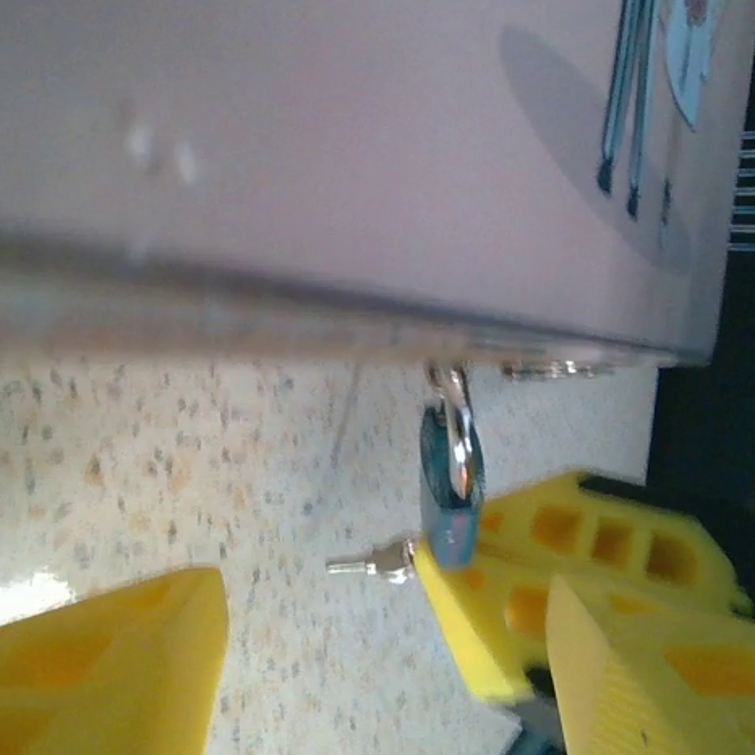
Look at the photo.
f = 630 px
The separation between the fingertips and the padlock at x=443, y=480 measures 28 mm.
